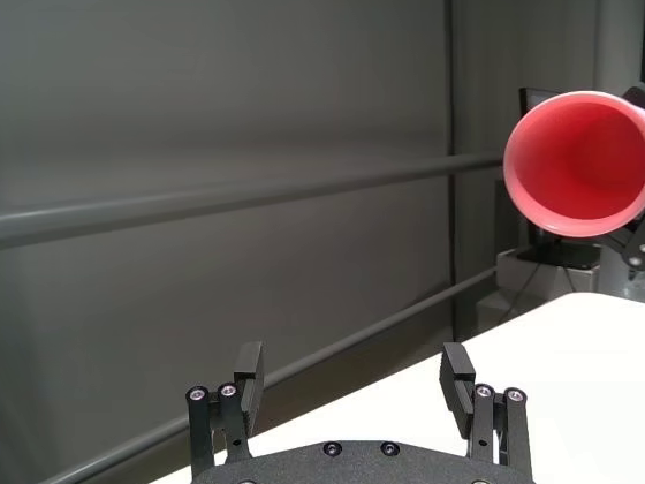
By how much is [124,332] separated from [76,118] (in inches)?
14.89

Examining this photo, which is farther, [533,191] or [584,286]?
[584,286]

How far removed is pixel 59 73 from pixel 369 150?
29.30 inches

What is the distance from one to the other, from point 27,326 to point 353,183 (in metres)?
0.605

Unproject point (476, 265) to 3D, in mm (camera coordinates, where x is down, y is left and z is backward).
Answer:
(88, -578, -1686)

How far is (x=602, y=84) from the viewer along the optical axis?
7.780ft

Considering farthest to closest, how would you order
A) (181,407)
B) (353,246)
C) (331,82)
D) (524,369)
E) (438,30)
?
(438,30), (353,246), (331,82), (181,407), (524,369)

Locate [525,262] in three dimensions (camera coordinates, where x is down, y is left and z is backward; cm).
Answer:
(5.6, -56.3, -123.9)

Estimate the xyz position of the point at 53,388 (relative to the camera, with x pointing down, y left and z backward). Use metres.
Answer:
(0.244, 0.447, -0.754)

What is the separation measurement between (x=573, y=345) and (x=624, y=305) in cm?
20.2

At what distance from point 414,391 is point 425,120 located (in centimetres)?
102.2

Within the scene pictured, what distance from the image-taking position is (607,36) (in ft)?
7.605

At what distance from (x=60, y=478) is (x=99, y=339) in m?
0.238

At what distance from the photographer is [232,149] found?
92.2cm

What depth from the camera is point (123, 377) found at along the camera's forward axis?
83.2 cm

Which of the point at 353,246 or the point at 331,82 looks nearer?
the point at 331,82

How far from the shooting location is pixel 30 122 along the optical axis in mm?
682

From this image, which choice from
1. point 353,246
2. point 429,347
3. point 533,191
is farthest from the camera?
point 429,347

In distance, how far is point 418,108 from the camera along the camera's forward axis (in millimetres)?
1343

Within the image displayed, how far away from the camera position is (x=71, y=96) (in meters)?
0.714

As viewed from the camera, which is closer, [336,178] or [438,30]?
[336,178]

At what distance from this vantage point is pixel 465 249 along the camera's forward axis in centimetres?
161.9

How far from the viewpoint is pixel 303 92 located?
40.74 inches
